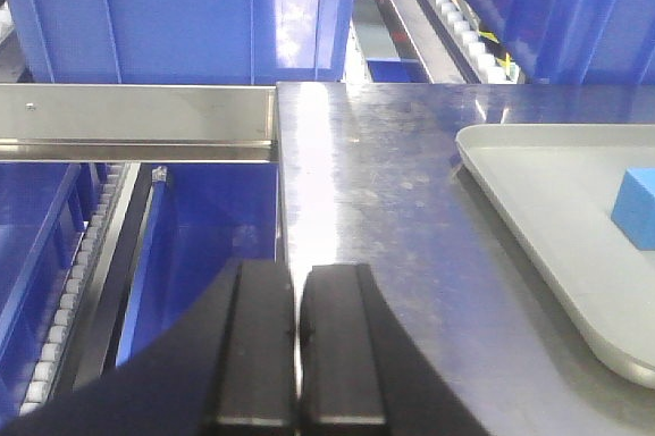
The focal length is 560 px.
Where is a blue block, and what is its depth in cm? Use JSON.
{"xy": [636, 210], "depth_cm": 32.9}
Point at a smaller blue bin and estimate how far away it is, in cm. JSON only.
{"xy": [8, 218], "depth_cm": 113.7}
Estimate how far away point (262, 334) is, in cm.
9.2
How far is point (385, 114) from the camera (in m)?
0.50
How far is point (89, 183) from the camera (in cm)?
116.6
